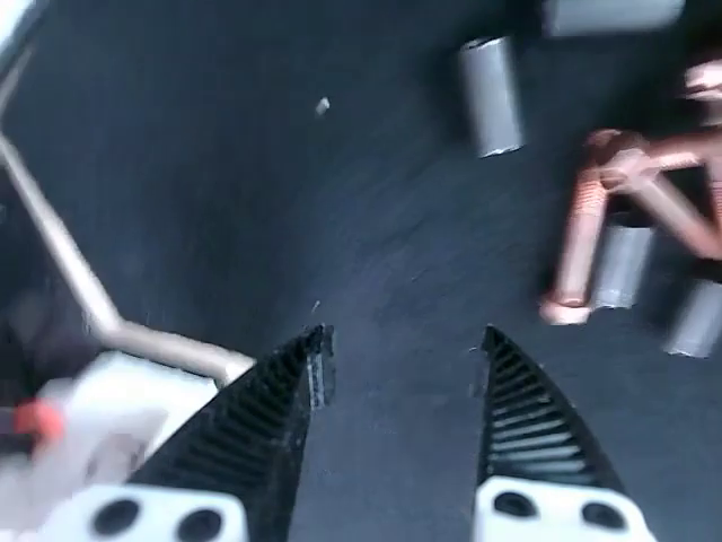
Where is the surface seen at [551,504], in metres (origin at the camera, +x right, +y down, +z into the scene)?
(0.030, 0.039, 0.085)

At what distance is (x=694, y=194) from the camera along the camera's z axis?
0.618 ft

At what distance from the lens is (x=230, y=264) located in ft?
0.721

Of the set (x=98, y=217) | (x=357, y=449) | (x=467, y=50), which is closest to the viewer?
(x=467, y=50)

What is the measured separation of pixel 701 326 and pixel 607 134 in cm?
9.1

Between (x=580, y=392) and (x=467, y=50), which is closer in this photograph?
(x=467, y=50)

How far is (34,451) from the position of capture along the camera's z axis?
0.772ft

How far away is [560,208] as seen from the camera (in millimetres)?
197

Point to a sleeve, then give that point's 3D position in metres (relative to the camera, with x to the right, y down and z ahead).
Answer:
[624,265], at (0.097, -0.002, 0.197)

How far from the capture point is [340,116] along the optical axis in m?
0.187

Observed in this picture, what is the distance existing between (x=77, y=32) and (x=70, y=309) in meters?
0.118

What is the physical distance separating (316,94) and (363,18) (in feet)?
0.098

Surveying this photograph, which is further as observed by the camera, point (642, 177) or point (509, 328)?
point (509, 328)

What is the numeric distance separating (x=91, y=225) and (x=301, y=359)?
5.71 inches

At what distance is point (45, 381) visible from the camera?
9.73 inches

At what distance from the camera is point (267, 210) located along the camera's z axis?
207 mm

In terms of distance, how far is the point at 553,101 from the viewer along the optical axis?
7.05 inches

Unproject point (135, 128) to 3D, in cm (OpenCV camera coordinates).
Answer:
(-9.0, -5.4, 19.3)
